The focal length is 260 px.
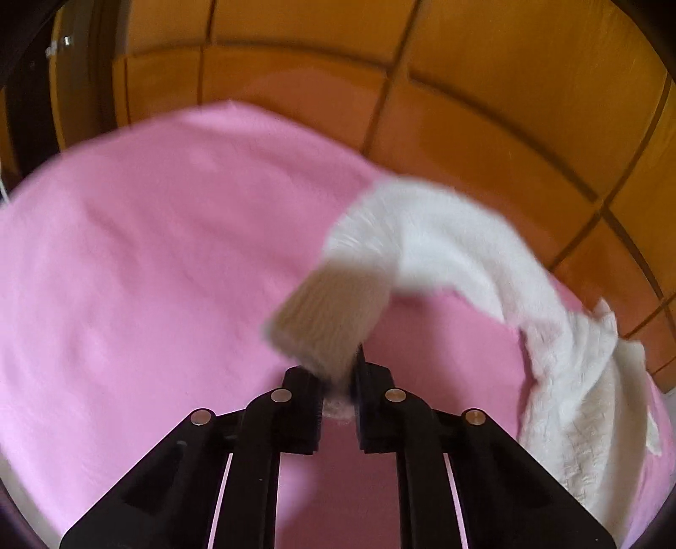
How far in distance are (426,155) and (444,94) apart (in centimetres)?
10.4

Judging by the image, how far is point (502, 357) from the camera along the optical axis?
0.201 meters

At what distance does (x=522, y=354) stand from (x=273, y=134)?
1.405ft

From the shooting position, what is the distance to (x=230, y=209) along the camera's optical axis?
0.231m

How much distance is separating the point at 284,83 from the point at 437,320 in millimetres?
409

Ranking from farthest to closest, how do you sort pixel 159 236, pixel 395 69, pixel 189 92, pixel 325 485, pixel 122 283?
pixel 189 92 → pixel 395 69 → pixel 159 236 → pixel 122 283 → pixel 325 485

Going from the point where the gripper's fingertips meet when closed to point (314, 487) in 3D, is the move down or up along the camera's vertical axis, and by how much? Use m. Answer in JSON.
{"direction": "down", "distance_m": 0.088}

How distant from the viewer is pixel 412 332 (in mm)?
195

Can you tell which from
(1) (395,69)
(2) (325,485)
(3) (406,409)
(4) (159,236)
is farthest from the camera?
(1) (395,69)

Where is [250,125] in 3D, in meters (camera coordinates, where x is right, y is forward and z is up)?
(-0.137, 0.332, 0.245)

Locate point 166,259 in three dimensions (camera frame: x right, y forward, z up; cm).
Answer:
(-14.3, 18.1, 2.0)

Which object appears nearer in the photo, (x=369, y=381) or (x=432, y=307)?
(x=369, y=381)

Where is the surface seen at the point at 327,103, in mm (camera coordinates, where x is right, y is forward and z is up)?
(-18, 332, 279)

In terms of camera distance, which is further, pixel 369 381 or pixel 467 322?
pixel 467 322

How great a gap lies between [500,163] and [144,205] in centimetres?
45.7

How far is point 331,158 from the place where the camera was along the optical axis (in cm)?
33.5

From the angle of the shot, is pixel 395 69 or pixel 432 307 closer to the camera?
pixel 432 307

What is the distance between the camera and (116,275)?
0.154 meters

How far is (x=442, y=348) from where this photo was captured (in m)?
0.193

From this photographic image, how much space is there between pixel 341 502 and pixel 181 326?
0.159m

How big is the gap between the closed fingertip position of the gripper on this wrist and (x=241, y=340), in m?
0.076

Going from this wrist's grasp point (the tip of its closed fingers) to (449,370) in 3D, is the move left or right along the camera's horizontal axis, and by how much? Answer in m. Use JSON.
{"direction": "right", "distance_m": 0.087}

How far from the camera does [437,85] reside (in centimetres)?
25.7

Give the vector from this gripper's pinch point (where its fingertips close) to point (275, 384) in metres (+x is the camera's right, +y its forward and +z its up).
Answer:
(-0.040, 0.023, -0.029)

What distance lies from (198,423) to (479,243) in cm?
23.8

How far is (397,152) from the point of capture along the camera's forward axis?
14.04 inches

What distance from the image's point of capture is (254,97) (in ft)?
1.152
